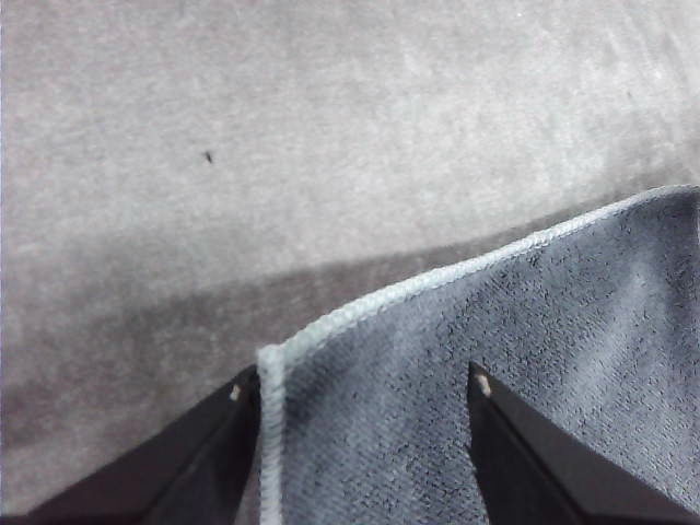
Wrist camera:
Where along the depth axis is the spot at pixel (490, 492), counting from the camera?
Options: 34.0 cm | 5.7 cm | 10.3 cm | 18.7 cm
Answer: 10.3 cm
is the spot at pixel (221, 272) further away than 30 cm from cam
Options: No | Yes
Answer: No
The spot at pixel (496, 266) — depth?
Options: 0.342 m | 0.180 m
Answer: 0.180 m
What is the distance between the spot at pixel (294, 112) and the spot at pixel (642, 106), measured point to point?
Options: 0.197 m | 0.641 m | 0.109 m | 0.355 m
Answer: 0.197 m
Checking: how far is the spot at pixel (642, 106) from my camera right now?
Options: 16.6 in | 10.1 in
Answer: 10.1 in
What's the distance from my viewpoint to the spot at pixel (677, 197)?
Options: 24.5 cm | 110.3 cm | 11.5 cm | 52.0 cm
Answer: 24.5 cm
